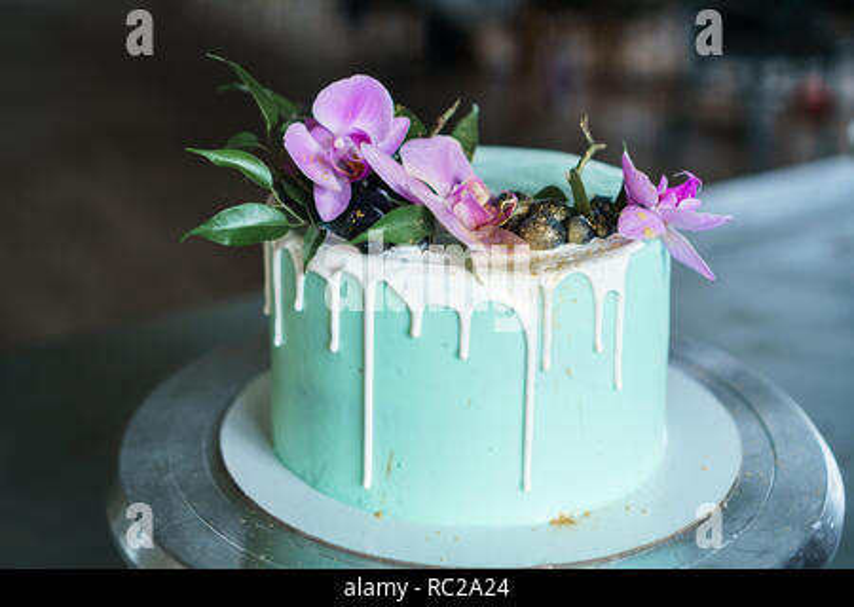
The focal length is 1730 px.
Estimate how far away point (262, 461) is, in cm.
76.6
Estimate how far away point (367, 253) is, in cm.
69.5
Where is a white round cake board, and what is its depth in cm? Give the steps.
Location: (517, 545)
Opposite edges: (247, 496), (729, 488)
Size in pixels = √((729 - 247)² + (496 - 488)²) = 482 px
Actual size ≈ 20.3 cm
Depth = focal length × actual size / size in pixels = 1730 × 20.3 / 482 = 72.9 cm
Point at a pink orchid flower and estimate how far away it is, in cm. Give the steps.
Location: (446, 188)
Opposite edges: (363, 145), (522, 243)
Size in pixels = √((522 - 363)² + (243 - 145)²) = 187 px
Actual size ≈ 7.3 cm
Depth = focal length × actual size / size in pixels = 1730 × 7.3 / 187 = 67.5 cm
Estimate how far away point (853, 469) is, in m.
0.824
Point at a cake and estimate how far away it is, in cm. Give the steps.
Location: (458, 312)
Opposite edges: (230, 145), (659, 459)
Size in pixels = √((659 - 230)² + (459 - 145)²) = 532 px
Actual size ≈ 22.0 cm
Depth = focal length × actual size / size in pixels = 1730 × 22.0 / 532 = 71.5 cm
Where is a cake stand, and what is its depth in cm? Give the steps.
Location: (249, 496)
Opposite edges: (118, 484), (841, 490)
Size in pixels = √((841 - 118)² + (490 - 484)²) = 723 px
Actual size ≈ 30.2 cm
Depth = focal length × actual size / size in pixels = 1730 × 30.2 / 723 = 72.3 cm
